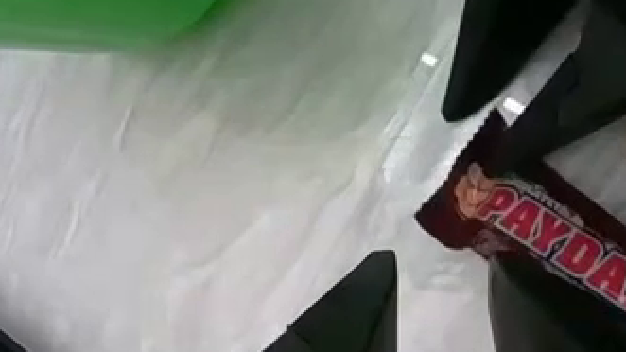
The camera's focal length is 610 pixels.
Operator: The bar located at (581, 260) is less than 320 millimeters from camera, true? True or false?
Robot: True
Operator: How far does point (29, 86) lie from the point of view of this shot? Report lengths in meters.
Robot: 0.263 meters
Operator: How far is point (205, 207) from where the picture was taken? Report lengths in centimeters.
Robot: 23.1 centimeters
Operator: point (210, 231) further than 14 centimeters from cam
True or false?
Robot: True
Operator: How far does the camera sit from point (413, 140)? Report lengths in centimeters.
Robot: 20.1 centimeters
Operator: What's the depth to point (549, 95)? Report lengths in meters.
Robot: 0.173 meters
